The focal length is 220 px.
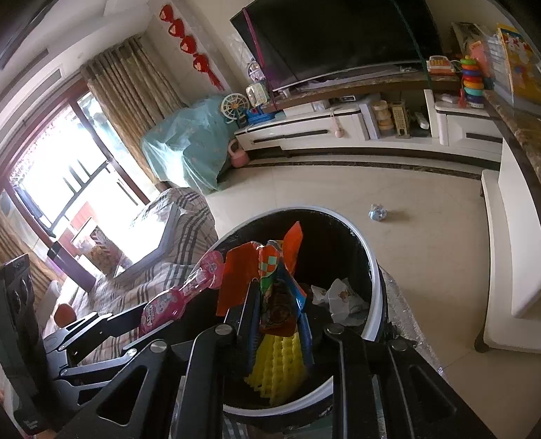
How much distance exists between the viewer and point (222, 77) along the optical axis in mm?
1678

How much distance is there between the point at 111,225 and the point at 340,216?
13.971ft

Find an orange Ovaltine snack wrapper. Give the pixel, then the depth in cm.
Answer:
[273, 268], 10.5 cm

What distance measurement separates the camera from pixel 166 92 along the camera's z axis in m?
2.178

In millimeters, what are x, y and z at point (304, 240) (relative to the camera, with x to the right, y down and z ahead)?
(36, 23, 230)

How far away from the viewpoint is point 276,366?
0.493 ft

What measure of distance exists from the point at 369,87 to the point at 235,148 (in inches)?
51.41

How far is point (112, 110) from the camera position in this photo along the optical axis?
1.745 metres

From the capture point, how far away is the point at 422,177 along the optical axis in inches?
32.49

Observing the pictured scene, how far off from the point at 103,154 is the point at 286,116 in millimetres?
2216

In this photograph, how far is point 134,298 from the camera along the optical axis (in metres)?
0.290

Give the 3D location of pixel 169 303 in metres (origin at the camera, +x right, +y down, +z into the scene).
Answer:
(-0.079, 0.064, 0.145)

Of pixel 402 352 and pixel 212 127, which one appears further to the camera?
pixel 212 127

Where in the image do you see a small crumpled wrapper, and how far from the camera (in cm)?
[378, 214], 78.1 cm

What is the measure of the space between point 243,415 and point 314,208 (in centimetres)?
18.7

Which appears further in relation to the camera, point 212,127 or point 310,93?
point 212,127

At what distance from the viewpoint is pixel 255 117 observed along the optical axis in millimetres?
1600

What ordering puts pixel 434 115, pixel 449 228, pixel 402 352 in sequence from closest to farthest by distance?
pixel 402 352
pixel 449 228
pixel 434 115

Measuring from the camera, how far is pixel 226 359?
61 mm
